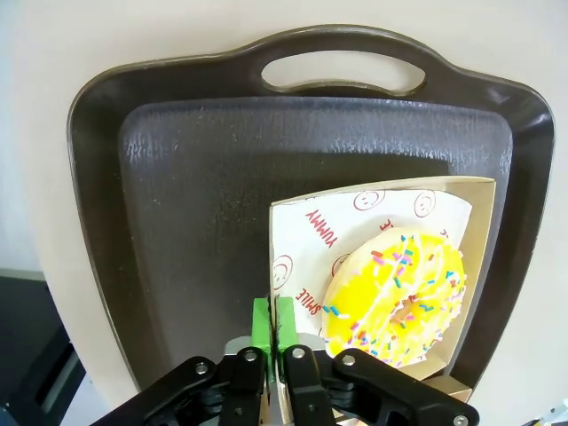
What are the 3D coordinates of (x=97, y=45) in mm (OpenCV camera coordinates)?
(-104, -96, 141)

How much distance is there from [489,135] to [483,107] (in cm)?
2.0

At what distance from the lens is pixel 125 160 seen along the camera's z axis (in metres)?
0.17

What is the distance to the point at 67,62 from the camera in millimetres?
141

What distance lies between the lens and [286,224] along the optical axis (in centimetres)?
14.3

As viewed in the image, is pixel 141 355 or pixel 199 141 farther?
pixel 141 355

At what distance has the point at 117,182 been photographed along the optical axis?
16.6 centimetres

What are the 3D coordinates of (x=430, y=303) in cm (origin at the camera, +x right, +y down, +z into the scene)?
(8.4, 4.9, 16.6)

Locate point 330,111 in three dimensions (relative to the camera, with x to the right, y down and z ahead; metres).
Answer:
(0.025, -0.056, 0.164)

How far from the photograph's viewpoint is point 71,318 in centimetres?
20.5

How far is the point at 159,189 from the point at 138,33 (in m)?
0.09

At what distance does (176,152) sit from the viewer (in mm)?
166

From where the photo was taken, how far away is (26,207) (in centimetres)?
17.0

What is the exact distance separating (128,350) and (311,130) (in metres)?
0.18

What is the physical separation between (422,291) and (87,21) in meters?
0.24

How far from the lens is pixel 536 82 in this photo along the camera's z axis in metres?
0.16

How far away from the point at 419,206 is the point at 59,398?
44.69 inches

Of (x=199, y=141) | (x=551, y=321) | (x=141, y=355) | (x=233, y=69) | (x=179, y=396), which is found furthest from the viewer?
(x=551, y=321)

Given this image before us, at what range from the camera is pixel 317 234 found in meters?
0.15

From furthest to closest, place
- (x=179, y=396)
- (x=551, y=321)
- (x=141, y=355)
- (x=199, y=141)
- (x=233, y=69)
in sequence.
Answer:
(x=551, y=321) → (x=141, y=355) → (x=199, y=141) → (x=233, y=69) → (x=179, y=396)

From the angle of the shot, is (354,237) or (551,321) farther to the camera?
(551,321)

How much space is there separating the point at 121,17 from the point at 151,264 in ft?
0.49

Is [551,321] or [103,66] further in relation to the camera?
[551,321]
